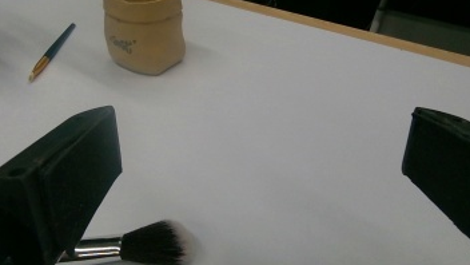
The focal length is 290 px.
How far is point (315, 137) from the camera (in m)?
0.238
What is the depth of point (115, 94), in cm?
27.4
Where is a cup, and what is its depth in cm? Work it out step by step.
Position in the image: (143, 24)
Edge pixels: (104, 30), (180, 24)
Apparent size = √((180 − 104)² + (30 − 24)²) = 76 px
Actual size ≈ 7.7 cm
Depth = focal length × actual size ÷ apparent size = 290 × 7.7 ÷ 76 = 29.4 cm
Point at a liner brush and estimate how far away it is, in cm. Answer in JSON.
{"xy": [52, 50], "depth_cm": 33.4}
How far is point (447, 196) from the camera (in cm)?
7.4
